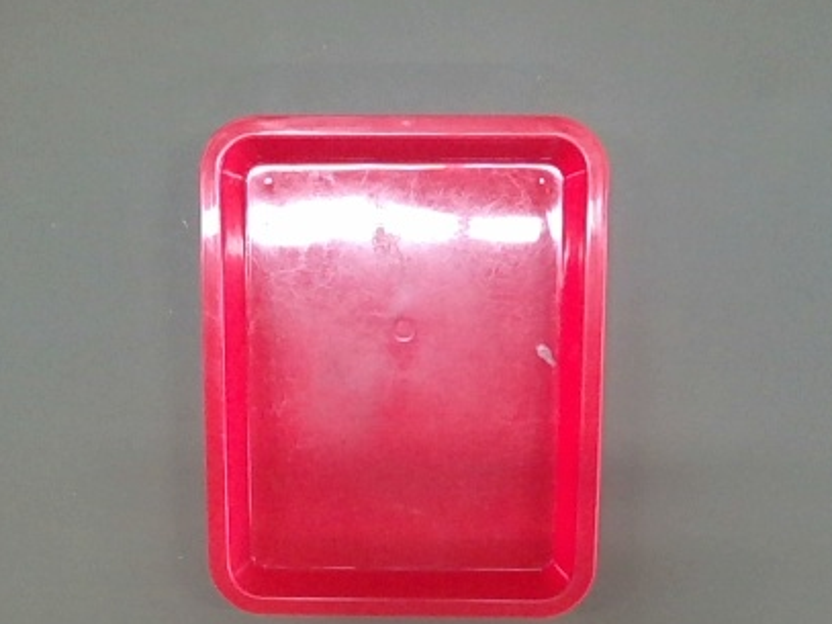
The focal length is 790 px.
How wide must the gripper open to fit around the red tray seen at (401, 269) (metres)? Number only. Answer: 0.263
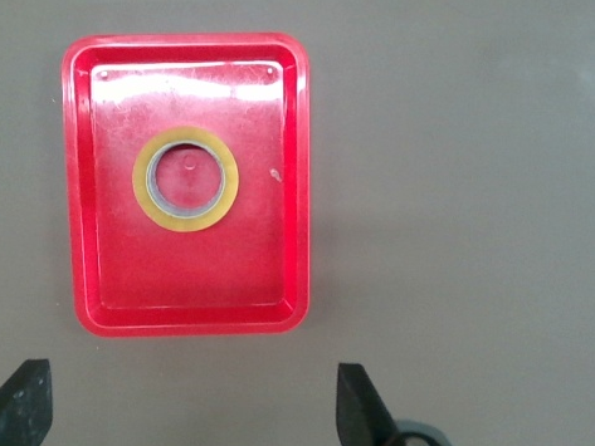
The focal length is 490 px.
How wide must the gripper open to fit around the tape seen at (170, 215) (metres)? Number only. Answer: 0.111
